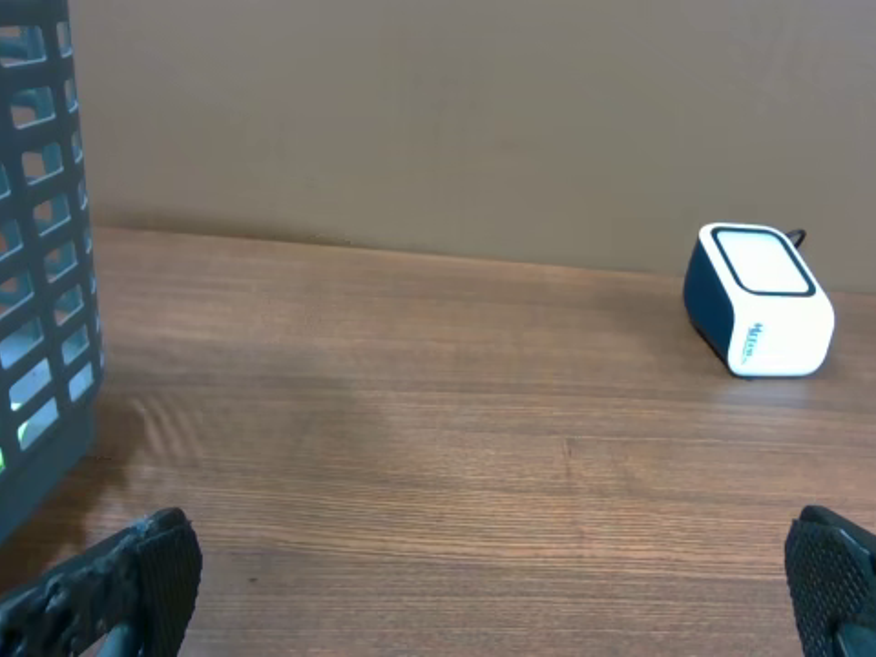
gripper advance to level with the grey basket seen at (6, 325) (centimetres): 15.4
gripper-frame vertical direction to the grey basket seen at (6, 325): down
